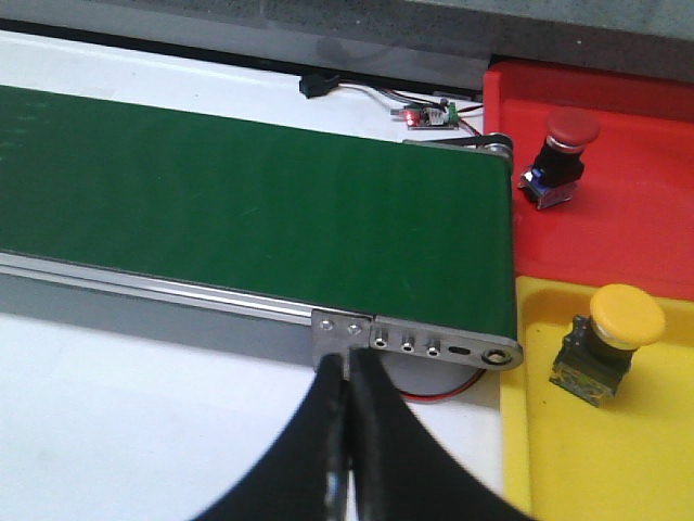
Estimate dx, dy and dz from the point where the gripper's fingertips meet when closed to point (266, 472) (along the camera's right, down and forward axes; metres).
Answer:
(-0.013, -0.002, -0.046)

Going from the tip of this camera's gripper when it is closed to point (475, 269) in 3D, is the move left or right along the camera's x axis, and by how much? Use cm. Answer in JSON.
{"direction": "right", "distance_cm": 7.3}

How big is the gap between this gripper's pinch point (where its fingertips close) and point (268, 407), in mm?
223

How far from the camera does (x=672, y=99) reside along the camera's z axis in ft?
1.619

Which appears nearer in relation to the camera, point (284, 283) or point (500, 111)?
point (284, 283)

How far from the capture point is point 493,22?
1.541 ft

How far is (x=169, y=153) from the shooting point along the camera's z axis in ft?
1.189

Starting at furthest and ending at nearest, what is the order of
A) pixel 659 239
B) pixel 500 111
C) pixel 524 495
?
1. pixel 500 111
2. pixel 659 239
3. pixel 524 495

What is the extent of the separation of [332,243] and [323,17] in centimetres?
27.7

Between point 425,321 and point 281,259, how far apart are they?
3.51 inches

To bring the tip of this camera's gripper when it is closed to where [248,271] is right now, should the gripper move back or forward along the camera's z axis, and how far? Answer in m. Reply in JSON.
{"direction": "forward", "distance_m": 0.185}

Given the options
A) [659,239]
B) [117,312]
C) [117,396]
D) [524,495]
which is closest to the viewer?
[524,495]

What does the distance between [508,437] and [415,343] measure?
7.1 centimetres

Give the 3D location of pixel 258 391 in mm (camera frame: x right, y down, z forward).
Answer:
(-53, 88, 330)

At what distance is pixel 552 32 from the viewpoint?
466 mm

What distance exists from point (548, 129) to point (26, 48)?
53.3 cm

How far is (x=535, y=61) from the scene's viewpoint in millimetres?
495

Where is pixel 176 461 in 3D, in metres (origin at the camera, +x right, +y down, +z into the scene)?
(-0.094, 0.120, 0.302)

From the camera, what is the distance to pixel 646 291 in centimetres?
35.5

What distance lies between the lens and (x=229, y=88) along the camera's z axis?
537 millimetres

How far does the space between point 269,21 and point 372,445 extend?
50.6 cm

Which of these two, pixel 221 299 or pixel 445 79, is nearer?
pixel 221 299

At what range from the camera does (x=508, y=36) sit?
47.7 centimetres

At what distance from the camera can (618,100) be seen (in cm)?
50.5

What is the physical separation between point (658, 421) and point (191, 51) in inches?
20.78

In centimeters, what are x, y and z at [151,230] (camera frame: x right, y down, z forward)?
(-11.4, -1.0, 31.8)

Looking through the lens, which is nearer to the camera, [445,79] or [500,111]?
[500,111]
